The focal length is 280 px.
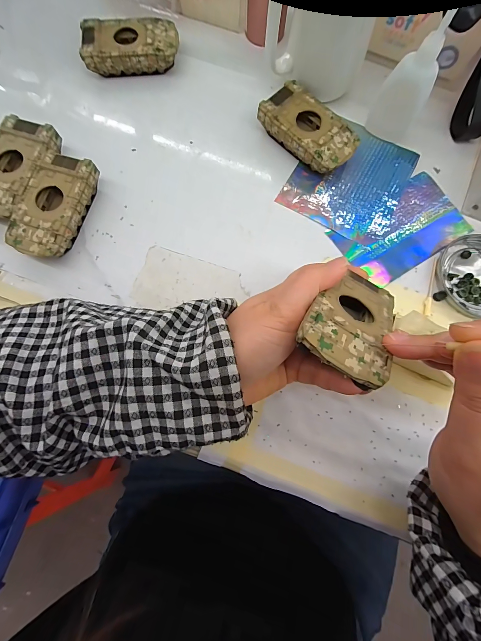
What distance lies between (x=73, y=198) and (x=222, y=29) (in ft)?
0.890

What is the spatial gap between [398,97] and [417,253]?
0.476 feet

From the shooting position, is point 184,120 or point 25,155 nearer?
point 25,155

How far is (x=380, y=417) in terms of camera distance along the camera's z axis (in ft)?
0.763

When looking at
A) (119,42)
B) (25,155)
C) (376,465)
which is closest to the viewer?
(376,465)

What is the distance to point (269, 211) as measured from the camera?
272 mm

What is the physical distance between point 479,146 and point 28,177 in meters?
0.442

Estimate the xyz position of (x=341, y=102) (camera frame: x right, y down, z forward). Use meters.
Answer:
(0.108, -0.233, 0.299)

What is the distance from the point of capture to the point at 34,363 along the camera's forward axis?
18.0 cm

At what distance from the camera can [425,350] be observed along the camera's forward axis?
14.2 centimetres

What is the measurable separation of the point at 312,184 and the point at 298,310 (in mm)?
183

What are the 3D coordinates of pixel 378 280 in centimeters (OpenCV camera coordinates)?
(12.8, -3.6, 25.8)

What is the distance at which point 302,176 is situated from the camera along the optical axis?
282 millimetres

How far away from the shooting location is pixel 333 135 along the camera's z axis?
26.5cm

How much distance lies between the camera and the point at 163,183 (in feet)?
0.912

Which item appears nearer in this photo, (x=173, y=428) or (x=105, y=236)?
(x=173, y=428)

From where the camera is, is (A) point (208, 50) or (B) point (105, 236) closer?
(B) point (105, 236)

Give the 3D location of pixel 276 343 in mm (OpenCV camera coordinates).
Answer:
(20, 13, 159)

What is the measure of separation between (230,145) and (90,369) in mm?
258

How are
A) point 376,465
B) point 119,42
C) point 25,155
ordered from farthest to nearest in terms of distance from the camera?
point 119,42 → point 25,155 → point 376,465

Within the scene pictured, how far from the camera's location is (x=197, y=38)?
12.56 inches

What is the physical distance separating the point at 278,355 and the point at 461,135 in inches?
12.36

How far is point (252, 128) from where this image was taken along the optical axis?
0.958 feet
